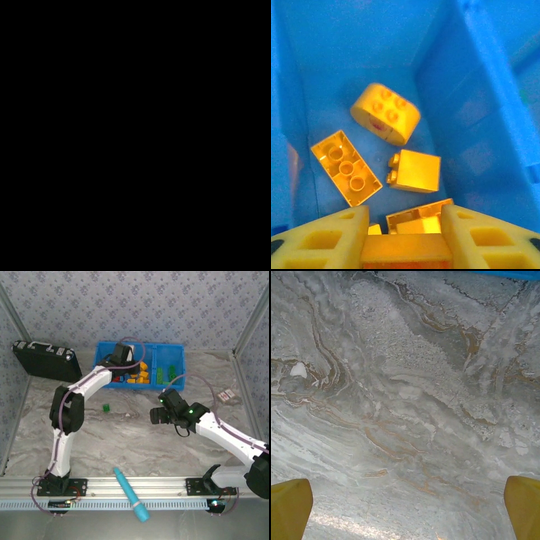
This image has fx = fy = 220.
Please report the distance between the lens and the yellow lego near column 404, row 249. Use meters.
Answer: 0.077
